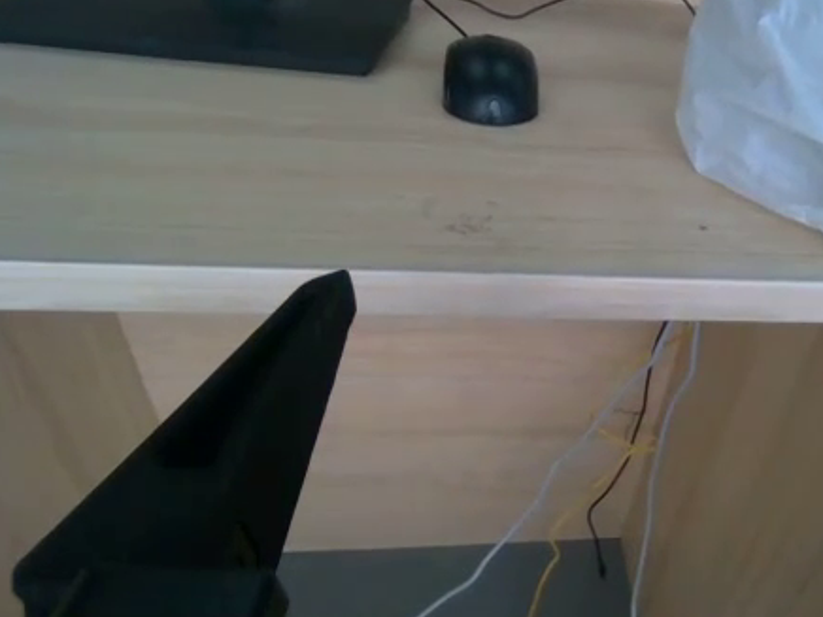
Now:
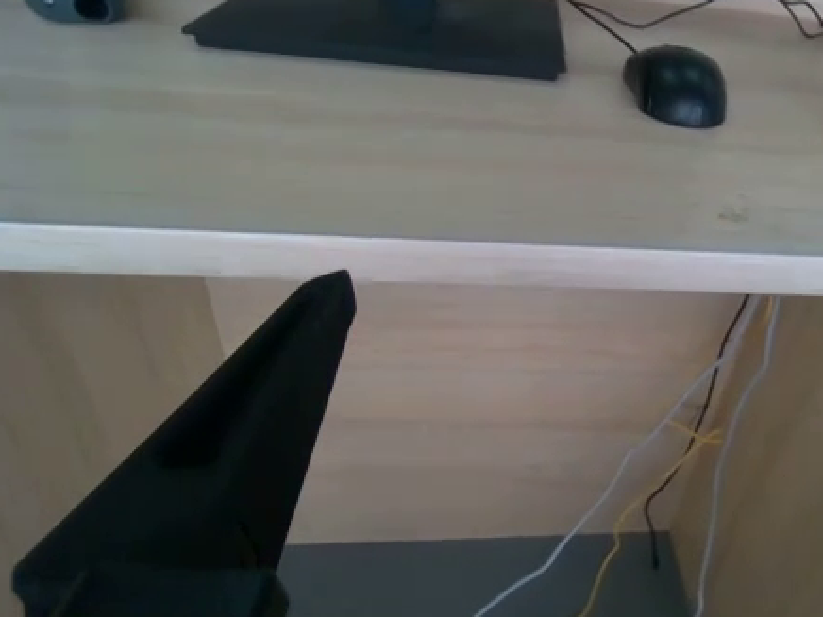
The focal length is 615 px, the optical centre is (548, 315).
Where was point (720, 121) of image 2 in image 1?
[529, 118]
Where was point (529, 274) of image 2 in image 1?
[194, 296]
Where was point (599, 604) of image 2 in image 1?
[542, 608]
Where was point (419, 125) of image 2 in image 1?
[168, 125]
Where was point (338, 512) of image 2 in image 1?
hidden
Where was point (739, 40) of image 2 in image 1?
[614, 30]
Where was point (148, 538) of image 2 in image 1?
on the gripper
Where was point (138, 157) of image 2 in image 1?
out of view
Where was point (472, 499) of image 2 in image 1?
[407, 505]
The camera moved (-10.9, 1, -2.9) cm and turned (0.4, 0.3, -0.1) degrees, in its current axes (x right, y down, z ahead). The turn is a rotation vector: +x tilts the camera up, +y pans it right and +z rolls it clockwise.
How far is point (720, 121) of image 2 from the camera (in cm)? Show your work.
Match in image 1: (529, 118)
Lens distortion: small
Corrected for the turn = (529, 118) rotated by (-0.4, -0.3, 0.1) degrees = (526, 123)
Disparity in x = 526 - 720 = -194 px
Pixels from centre = 526 - 548 = -22 px
Depth = (focal length × move right - pixels from centre × move ahead) / disparity = (615 × (-10.9) - (-22) × (-2.9)) / (-194) = (-6703.5 - 63.8) / (-194) = -6767.3 / (-194) = 34.9 cm
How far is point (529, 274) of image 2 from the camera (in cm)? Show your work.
Match in image 1: (194, 296)
Lens distortion: small
Corrected for the turn = (194, 296) rotated by (-0.4, -0.3, 0.1) degrees = (190, 300)
Disparity in x = 190 - 529 = -339 px
Pixels from centre = 190 - 548 = -358 px
Depth = (focal length × move right - pixels from centre × move ahead) / disparity = (615 × (-10.9) - (-358) × (-2.9)) / (-339) = (-6703.5 - 1038.2) / (-339) = -7741.7 / (-339) = 22.8 cm
